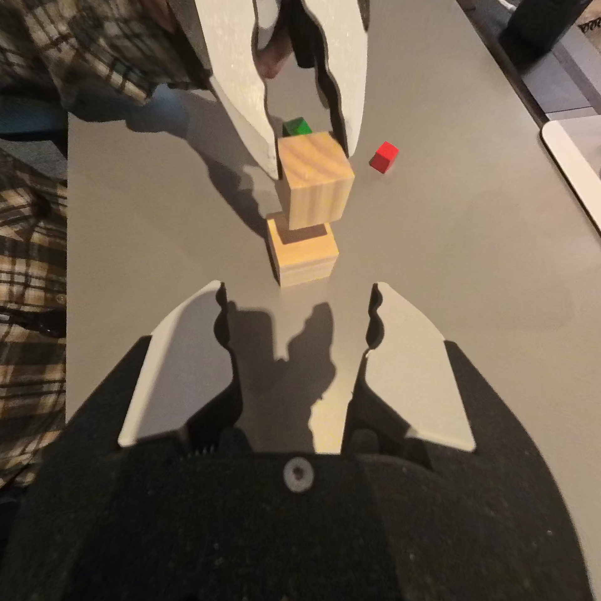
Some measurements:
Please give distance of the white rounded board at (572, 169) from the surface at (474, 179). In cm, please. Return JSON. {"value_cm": 12.8}
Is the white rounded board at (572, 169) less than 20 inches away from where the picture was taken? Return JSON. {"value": true}
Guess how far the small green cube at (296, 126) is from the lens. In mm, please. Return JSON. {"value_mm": 277}
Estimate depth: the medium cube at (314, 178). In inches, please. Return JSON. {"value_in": 5.6}
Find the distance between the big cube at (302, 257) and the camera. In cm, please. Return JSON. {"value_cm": 20.4}
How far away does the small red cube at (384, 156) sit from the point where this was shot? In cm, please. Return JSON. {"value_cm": 27.9}
